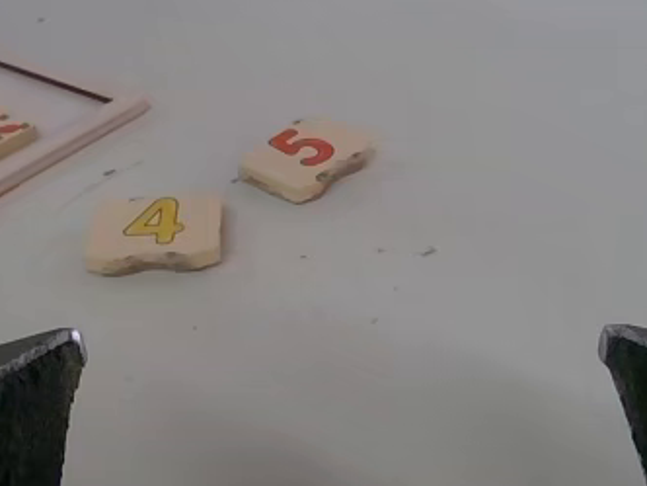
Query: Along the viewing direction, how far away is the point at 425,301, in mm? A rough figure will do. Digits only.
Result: 184
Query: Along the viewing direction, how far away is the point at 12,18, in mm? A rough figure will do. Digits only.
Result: 329
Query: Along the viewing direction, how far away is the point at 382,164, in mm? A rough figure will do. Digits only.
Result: 233
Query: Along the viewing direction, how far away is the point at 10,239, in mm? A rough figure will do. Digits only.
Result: 204
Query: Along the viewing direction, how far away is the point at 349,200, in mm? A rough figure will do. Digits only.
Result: 218
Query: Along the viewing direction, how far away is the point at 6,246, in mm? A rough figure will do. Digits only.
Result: 202
